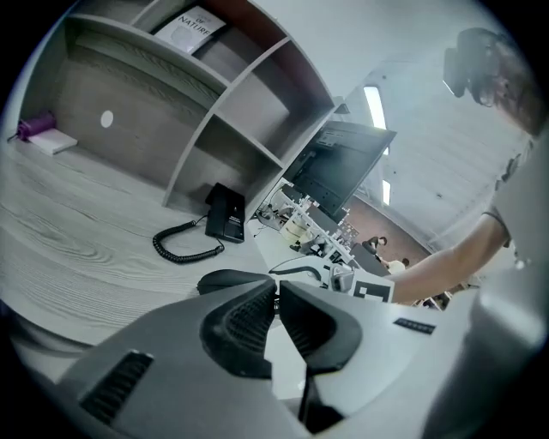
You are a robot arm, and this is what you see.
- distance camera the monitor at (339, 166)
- ~31.0 inches.
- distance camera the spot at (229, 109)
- ~12.4 inches.
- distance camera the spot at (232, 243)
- ~15.0 inches.
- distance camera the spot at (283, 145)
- ~17.4 inches.
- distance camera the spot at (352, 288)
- ~6.3 inches.
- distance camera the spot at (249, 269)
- ~13.2 inches.
